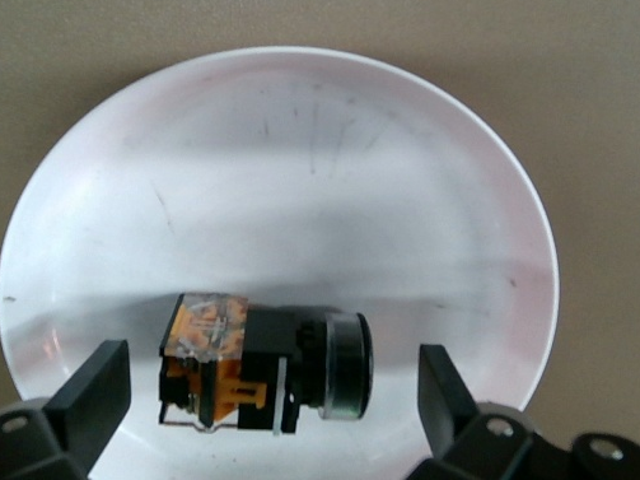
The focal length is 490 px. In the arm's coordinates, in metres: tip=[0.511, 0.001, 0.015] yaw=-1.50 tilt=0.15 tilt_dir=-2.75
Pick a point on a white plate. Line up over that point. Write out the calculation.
White plate: pixel (275, 175)
Where the gripper would land: (278, 356)
Error right in the image ~ 0.000 m
Error up in the image ~ 0.058 m
Image right, in the arm's axes = (cos(yaw), sin(yaw)) = (cos(-1.50), sin(-1.50)) = (0.071, -0.997)
Image up, in the arm's axes = (-sin(yaw), cos(yaw)) = (0.997, 0.071)
Move = error right * image right + error up * image up = 0.000 * (0.071, -0.997) + 0.058 * (0.997, 0.071) = (0.058, 0.004) m
Target = tip + move = (0.511, 0.001) + (0.058, 0.004) = (0.569, 0.005) m
Length of the move = sqrt(0.058**2 + 0.004**2) = 0.058 m
Lined up already (within 0.02 m)? 0.058 >= 0.02, so no
